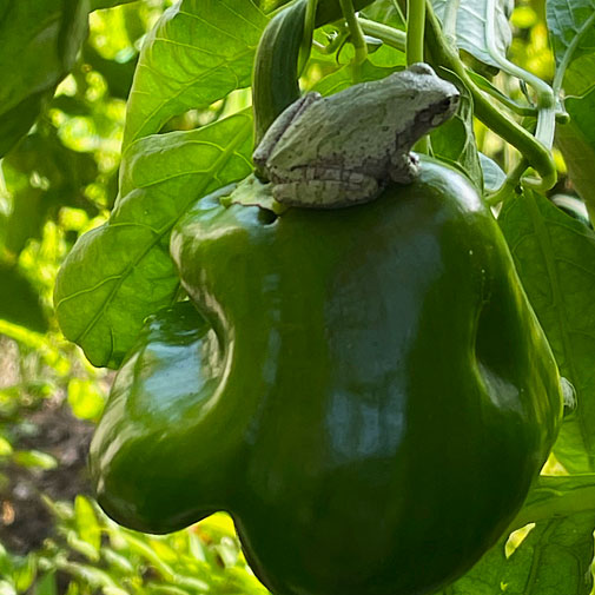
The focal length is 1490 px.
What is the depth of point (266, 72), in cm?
29.8
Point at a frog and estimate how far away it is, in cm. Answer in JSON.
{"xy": [352, 138], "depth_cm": 26.9}
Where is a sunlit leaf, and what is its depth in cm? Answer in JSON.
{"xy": [141, 235], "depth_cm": 38.5}
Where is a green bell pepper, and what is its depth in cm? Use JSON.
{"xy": [337, 395], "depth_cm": 27.2}
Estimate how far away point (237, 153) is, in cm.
38.9
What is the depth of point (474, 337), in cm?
28.8
